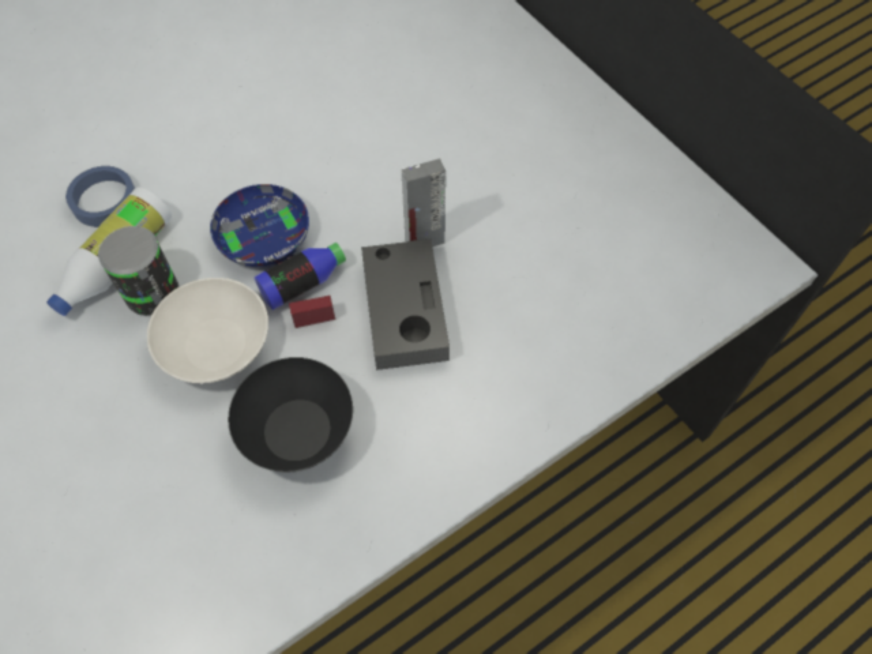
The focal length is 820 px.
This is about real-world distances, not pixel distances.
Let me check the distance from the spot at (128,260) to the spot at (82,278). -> 0.101m
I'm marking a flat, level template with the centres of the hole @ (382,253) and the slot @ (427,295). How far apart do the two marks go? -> 0.090m
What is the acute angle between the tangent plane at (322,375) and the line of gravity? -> 28 deg
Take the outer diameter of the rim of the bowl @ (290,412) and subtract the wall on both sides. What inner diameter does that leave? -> 0.147m
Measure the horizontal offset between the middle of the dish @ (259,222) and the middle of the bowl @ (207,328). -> 0.183m
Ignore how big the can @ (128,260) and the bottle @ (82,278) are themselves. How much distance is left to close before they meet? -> 0.008m
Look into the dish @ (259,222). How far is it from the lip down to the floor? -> 0.027m
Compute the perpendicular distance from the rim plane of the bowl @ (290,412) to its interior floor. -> 0.054m
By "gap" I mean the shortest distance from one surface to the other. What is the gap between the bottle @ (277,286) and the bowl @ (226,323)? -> 0.010m
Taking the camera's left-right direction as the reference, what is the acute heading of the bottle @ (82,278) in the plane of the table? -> 60 deg
